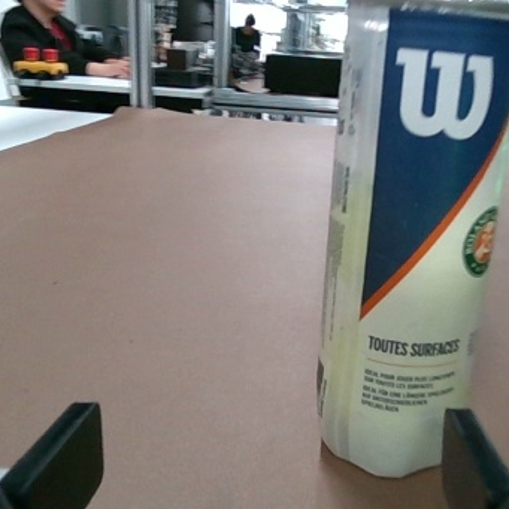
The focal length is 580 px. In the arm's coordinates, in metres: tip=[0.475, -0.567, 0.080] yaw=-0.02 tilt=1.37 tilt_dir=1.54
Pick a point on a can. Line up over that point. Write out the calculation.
Can: pixel (432, 66)
Spot straight below the gripper: below the picture
Gap right in the picture: about 0.050 m
Gap up in the picture: about 0.076 m
Picture right, in the arm's axes = (cos(yaw), sin(yaw)) = (cos(-0.02), sin(-0.02)) = (1.000, -0.020)
Picture up, in the arm's axes = (-sin(yaw), cos(yaw)) = (0.020, 1.000)
Move = gap right * picture right + gap up * picture up = 0.050 * (1.000, -0.020) + 0.076 * (0.020, 1.000) = (0.052, 0.075) m
Goal = tip + move = (0.475, -0.567) + (0.052, 0.075) = (0.527, -0.492) m
Distance to move = sqrt(0.052^2 + 0.075^2) = 0.091 m
Lined up to begin with (within 0.02 m)? 0.091 >= 0.02, so no
